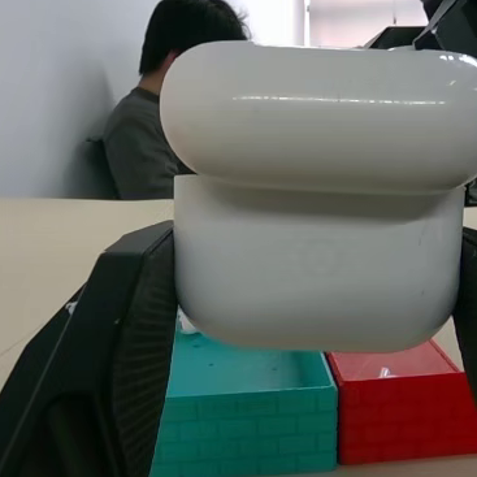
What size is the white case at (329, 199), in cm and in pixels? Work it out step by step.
True size ≈ 5.0 cm
Edge pixels: (324, 350), (335, 50)
Apparent size = sqrt((335 - 324)^2 + (350 - 50)^2) = 300 px
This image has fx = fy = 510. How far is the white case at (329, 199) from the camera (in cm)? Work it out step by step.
Distance from the camera = focal length * true size / apparent size = 510 * 5.0 / 300 = 8.5 cm
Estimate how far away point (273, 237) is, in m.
0.09
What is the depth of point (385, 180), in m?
0.08
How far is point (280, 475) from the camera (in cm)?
21.8
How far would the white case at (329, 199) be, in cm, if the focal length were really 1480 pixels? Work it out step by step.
Distance from the camera = focal length * true size / apparent size = 1480 * 5.0 / 300 = 24.7 cm
